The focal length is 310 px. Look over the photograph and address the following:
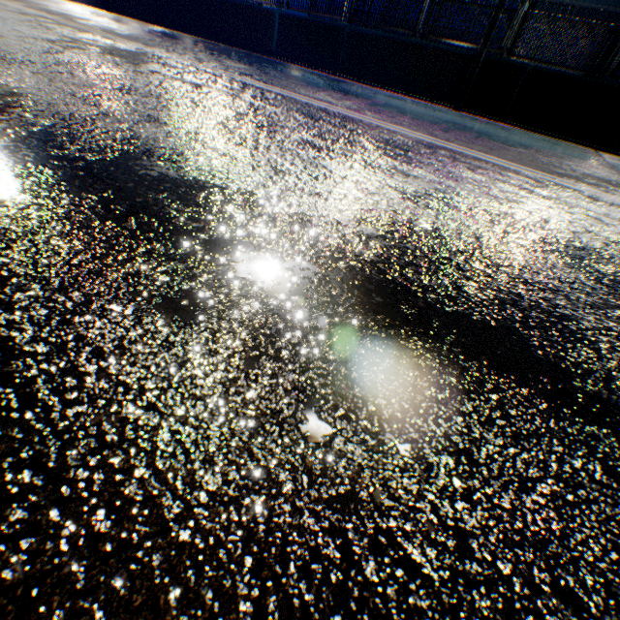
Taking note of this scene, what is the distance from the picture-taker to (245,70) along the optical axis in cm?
652

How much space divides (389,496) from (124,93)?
367 cm

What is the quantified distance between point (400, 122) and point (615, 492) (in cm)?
547

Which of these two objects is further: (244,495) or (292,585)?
(244,495)

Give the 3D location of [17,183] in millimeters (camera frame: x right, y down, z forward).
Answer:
(-1174, -508, 1246)

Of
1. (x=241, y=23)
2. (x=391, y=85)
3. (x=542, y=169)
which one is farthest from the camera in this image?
(x=241, y=23)

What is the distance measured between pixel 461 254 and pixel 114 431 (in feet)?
5.15

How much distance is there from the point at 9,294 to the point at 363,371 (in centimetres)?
96

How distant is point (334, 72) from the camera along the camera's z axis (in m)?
10.8

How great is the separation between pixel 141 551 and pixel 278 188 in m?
1.66

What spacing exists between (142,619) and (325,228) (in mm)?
1369

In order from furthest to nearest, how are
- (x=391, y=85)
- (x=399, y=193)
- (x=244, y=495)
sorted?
(x=391, y=85), (x=399, y=193), (x=244, y=495)

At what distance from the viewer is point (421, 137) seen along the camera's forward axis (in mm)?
4215

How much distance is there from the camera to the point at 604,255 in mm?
1959

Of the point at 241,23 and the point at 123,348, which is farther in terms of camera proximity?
the point at 241,23

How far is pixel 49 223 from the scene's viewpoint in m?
1.08

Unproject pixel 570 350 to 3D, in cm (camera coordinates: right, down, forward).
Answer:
(93, 14, 111)

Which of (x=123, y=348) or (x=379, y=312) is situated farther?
(x=379, y=312)

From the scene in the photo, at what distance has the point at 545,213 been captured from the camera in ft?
8.04

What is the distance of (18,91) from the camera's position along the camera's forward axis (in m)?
2.21

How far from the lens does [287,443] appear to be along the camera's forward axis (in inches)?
25.8

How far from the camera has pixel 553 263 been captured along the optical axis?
66.5 inches

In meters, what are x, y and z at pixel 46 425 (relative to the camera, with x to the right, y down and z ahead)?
(-0.50, 0.22, 0.59)
